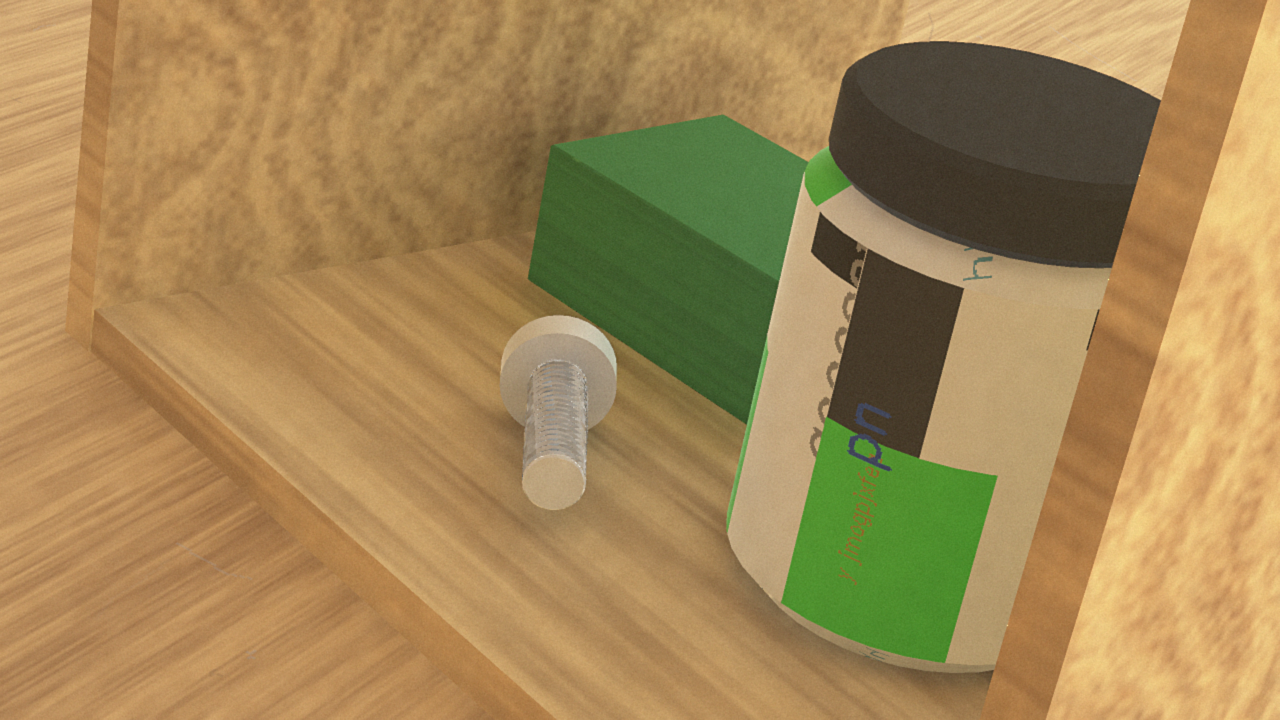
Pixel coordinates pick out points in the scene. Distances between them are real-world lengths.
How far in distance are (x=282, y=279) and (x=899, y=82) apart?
0.164 m

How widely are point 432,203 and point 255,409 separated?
89mm

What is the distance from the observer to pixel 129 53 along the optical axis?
0.477 m

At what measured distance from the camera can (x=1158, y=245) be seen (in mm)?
294

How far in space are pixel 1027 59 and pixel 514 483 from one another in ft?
0.406

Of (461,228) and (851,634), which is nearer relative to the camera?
(851,634)

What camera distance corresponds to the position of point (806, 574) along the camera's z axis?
1.412 ft

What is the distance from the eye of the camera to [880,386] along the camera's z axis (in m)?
0.410

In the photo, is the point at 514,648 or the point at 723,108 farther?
the point at 723,108

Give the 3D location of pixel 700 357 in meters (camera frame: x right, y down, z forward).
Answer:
(0.013, -0.001, 0.512)

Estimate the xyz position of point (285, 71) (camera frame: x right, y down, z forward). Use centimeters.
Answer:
(-7.2, -5.9, 50.4)

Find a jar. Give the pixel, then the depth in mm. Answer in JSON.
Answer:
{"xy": [932, 343], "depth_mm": 403}

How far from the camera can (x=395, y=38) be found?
0.519m

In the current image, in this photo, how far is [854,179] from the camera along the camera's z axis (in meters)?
0.410

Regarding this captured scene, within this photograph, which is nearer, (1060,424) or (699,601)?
(1060,424)

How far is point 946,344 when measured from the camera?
402mm

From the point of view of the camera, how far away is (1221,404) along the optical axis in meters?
0.312

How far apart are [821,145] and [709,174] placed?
9.7 cm
